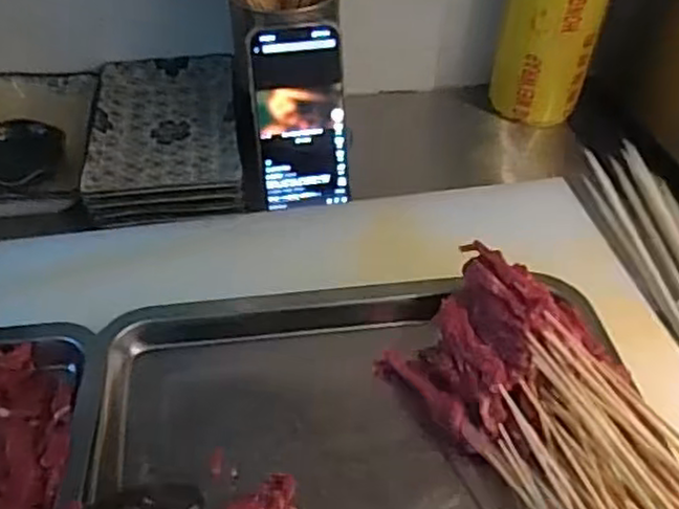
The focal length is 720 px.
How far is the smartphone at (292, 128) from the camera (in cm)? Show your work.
Opposite edges: (292, 26), (304, 205)
Physical span parallel to the image plane ≈ 15.5 cm
Apparent span = sqrt((304 - 292)^2 + (205 - 26)^2) = 179 px
Depth = focal length * physical span / apparent span = 720 * 15.5 / 179 = 62.3 cm
